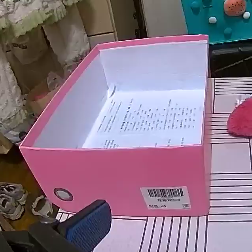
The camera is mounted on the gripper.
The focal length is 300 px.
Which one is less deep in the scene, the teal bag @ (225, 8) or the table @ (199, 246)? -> That would be the table.
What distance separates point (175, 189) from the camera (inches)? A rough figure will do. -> 11 inches, roughly.
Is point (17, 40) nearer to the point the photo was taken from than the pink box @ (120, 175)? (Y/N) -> N
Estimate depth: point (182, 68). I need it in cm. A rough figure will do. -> That's 50 centimetres.
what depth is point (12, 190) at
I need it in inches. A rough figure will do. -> Approximately 52 inches.
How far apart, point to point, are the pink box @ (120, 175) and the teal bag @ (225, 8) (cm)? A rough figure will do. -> I get 78 centimetres.
